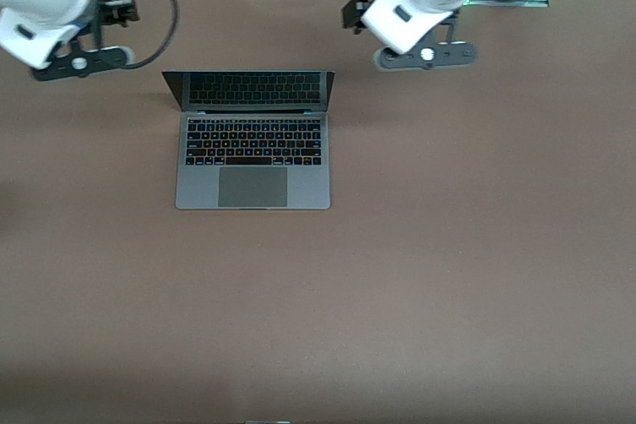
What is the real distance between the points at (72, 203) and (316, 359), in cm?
56.2
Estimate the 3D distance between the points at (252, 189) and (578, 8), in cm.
85.3
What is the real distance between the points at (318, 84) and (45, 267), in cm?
65.1
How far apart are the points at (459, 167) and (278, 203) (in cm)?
37.6
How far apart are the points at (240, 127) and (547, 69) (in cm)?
67.8
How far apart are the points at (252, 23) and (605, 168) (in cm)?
79.8
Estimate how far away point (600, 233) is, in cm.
107.9
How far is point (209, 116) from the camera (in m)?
1.147
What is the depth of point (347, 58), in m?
1.202
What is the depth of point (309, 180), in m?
1.103
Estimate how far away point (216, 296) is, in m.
1.038
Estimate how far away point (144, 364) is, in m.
0.999
